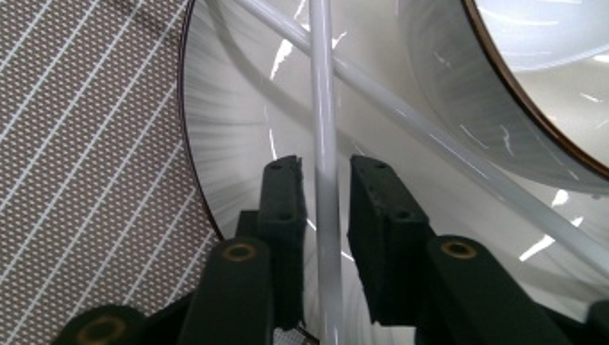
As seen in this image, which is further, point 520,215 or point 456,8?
point 520,215

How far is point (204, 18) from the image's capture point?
11.2cm

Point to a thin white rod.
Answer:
(320, 108)

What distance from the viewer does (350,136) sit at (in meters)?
0.141

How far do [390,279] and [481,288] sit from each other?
0.017m

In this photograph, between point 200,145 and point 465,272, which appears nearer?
point 465,272

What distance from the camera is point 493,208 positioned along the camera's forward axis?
0.486ft

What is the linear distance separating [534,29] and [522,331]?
103mm

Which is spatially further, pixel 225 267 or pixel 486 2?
pixel 486 2

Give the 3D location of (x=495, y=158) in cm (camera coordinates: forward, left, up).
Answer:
(10.1, -4.9, 0.4)

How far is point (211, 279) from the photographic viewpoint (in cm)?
6.1

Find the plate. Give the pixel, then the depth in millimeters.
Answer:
(270, 126), 134 millimeters

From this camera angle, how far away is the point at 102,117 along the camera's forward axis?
0.132 m

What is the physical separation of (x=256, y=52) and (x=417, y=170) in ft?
0.235

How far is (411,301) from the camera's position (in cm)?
7.3

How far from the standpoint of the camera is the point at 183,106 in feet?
0.349

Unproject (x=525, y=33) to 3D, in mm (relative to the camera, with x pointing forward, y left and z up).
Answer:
(120, -68, 43)

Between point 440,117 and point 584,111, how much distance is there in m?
0.064

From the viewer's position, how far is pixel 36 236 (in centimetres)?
12.8
